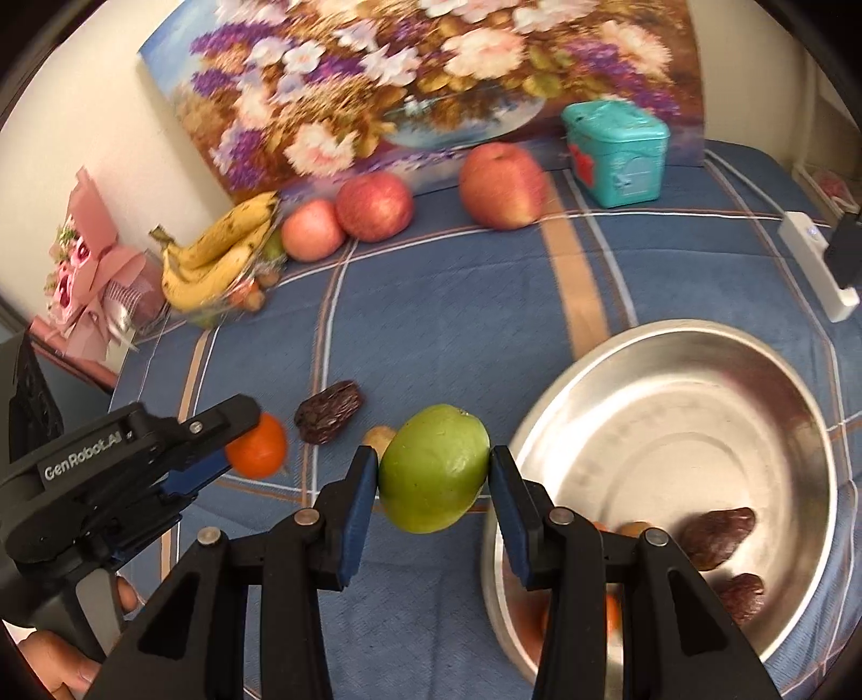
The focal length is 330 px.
### narrower than 0.85 inches, the green fruit? Write 1 for yes and 0 for no.
0

### Please compare the green fruit and the steel bowl and say which is nearer to the camera.
the green fruit

